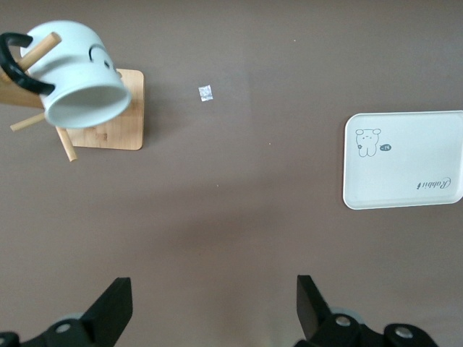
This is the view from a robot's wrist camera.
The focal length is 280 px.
- Check whether the black loop handle at (27, 83) lies right of the TCP.
(1) Yes
(2) No
- 2
- What planar nudge makes the fingers point straight at the white cup at (100, 97)?
(1) left 149 mm; up 140 mm
(2) right 149 mm; up 140 mm
(3) right 149 mm; down 140 mm
(4) left 149 mm; down 140 mm
- 1
- Would you say the end effector should go up or down, in its camera view, to point directly at the black loop handle at (27, 83)?
(1) up
(2) down
- 1
